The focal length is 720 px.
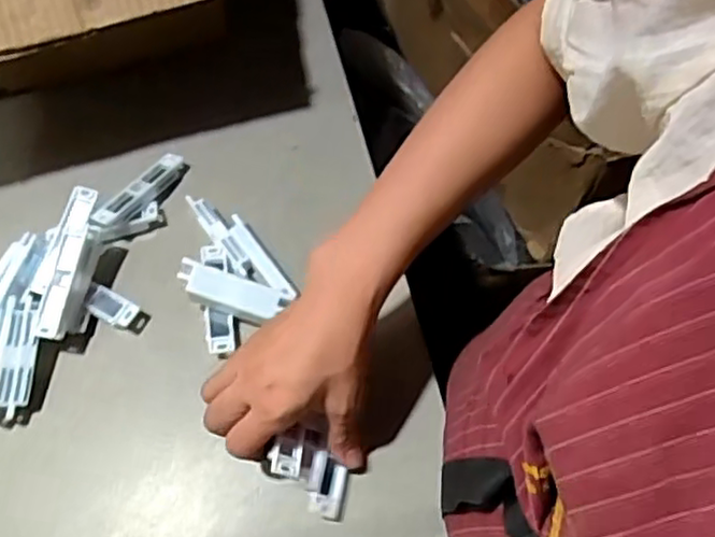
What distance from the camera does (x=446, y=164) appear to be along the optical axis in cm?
45.9

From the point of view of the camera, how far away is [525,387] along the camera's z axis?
331 mm

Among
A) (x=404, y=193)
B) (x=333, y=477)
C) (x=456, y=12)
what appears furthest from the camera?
(x=456, y=12)

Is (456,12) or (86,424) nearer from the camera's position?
(86,424)

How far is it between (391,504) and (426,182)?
0.234 metres

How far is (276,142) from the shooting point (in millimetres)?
660

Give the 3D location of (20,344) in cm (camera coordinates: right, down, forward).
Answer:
(-25.5, 5.8, 54.8)

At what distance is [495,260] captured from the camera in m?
1.048

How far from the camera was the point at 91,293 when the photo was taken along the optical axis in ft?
1.925

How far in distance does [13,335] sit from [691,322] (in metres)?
0.486

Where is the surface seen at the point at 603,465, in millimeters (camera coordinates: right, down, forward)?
(84, 68, 249)

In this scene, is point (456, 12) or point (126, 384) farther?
point (456, 12)

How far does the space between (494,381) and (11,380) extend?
15.01 inches

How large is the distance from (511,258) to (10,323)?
696mm

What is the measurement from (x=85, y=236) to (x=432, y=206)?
0.961 ft

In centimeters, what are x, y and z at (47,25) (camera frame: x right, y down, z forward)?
(-22.7, -17.8, 52.9)

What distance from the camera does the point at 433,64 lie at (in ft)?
4.196

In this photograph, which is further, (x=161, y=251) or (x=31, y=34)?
(x=161, y=251)

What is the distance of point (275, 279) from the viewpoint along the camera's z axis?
0.581m

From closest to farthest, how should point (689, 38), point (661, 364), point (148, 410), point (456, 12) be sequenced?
point (661, 364), point (689, 38), point (148, 410), point (456, 12)

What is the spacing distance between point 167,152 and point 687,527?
20.97 inches

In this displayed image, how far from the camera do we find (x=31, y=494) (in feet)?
1.720

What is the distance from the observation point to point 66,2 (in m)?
0.531
